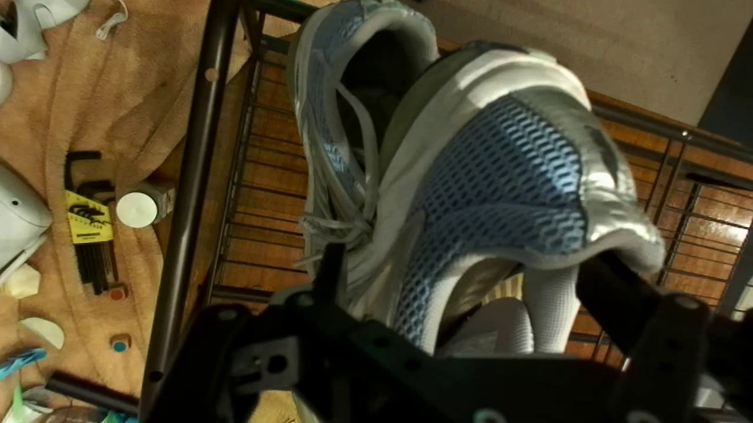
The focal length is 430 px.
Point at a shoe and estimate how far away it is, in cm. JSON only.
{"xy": [508, 201], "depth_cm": 13.6}
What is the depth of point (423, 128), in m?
0.172
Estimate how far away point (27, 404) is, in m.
0.579
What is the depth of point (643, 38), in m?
1.560
